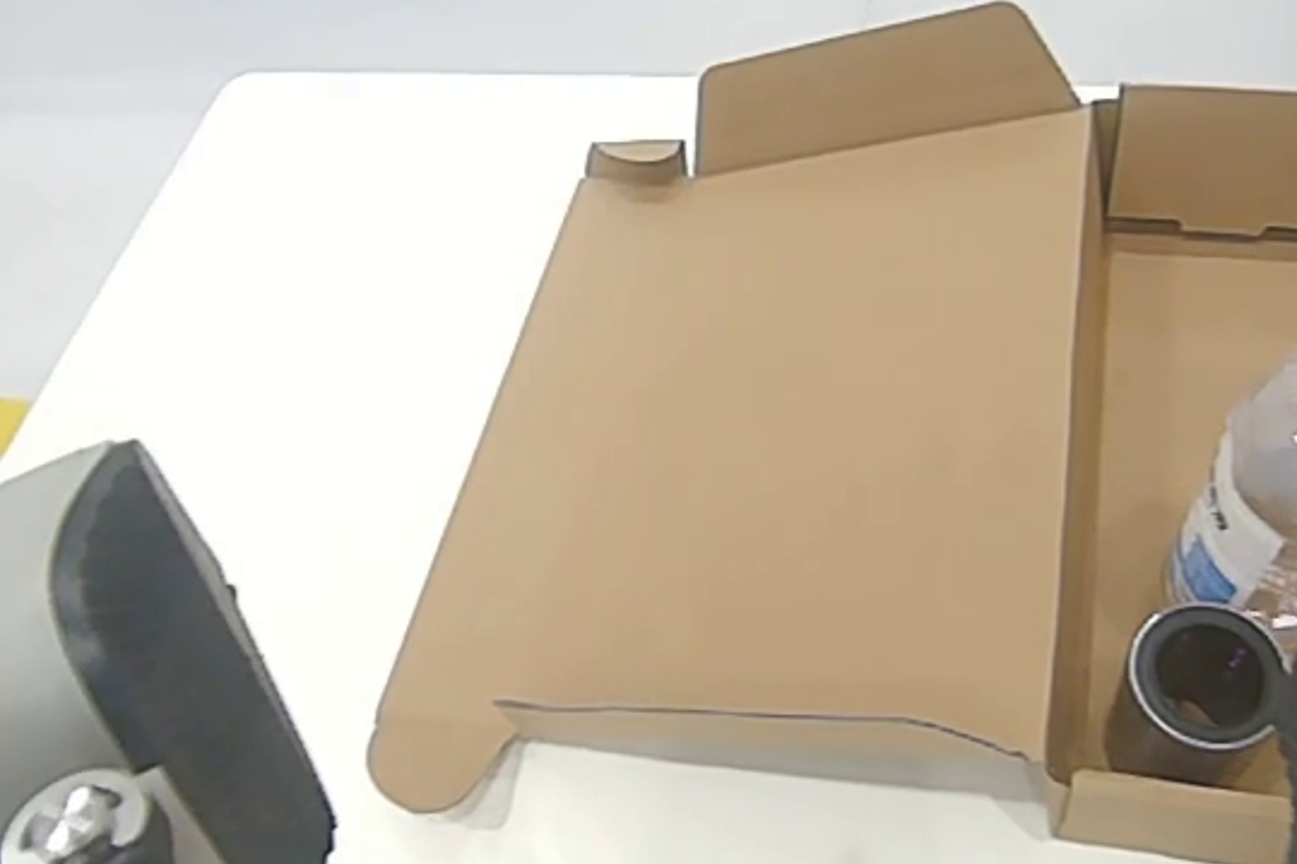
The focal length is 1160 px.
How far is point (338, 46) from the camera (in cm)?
206.8
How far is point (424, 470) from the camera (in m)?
0.54
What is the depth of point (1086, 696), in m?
0.44
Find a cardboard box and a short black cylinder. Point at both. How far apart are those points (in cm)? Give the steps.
Cardboard box: pixel (865, 403), depth: about 47.2 cm
Short black cylinder: pixel (1197, 701), depth: about 37.9 cm
Difference across the image: about 14.4 cm
Depth difference = 47.2 - 37.9 = 9.3 cm
Distance = sqrt(difference across the image^2 + depth difference^2) = sqrt(14.4^2 + 9.3^2) = 17.1 cm
